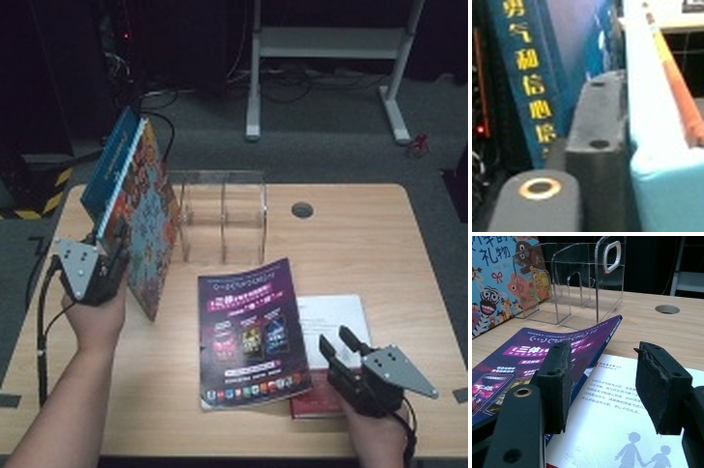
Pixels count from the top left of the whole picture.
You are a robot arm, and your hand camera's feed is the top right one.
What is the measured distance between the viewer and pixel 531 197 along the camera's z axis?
69 mm

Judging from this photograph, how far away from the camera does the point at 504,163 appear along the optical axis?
201.4 cm

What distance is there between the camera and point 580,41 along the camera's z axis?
98 mm

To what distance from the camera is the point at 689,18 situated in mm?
1426

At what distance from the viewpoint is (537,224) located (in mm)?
63

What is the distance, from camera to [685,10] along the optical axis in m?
1.537

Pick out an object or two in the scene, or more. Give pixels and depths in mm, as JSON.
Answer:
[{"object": "light-blue-spined picture book", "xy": [676, 219], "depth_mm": 66}, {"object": "dark blue book", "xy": [542, 27], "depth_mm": 86}]
